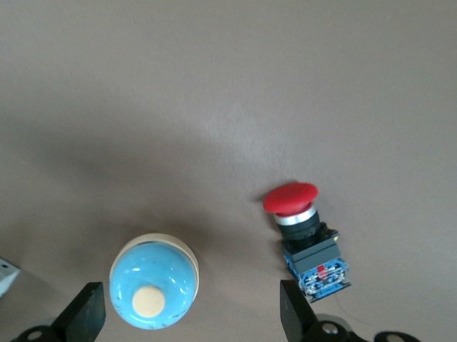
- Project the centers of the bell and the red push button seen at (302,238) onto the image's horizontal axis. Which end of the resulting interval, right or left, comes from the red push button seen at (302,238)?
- right
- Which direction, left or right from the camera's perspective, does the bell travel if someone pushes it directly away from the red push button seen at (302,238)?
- left
